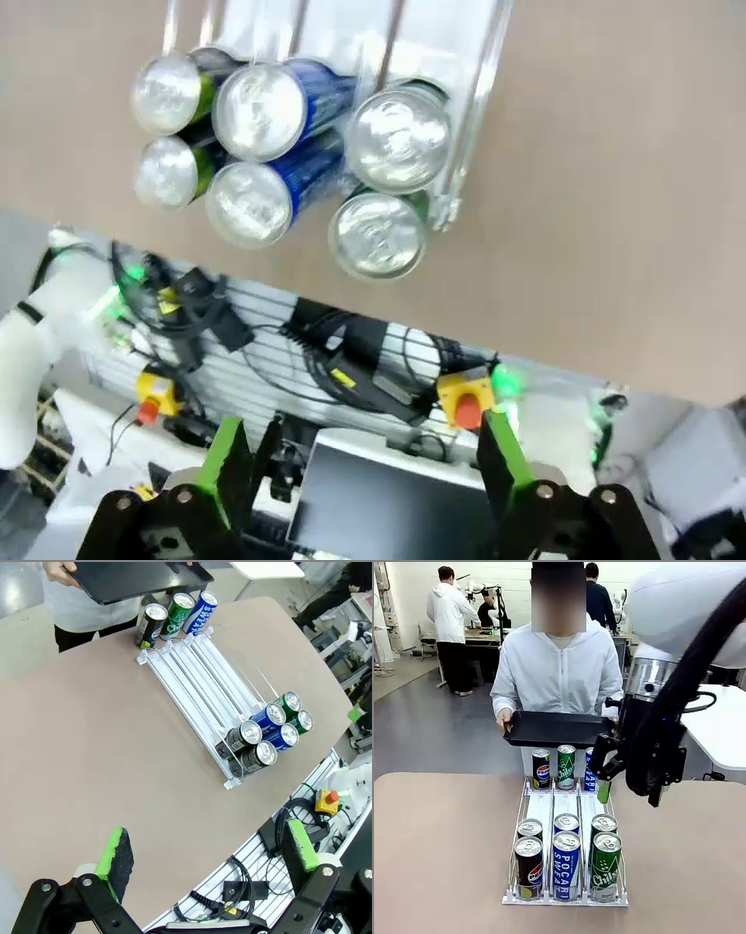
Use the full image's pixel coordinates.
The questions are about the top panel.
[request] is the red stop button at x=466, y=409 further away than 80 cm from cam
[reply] No
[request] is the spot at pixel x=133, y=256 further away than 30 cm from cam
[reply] Yes
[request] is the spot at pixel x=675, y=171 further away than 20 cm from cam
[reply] Yes
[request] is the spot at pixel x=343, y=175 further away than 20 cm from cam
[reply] Yes
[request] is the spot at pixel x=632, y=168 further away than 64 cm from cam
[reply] No
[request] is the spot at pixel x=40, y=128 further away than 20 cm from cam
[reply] Yes
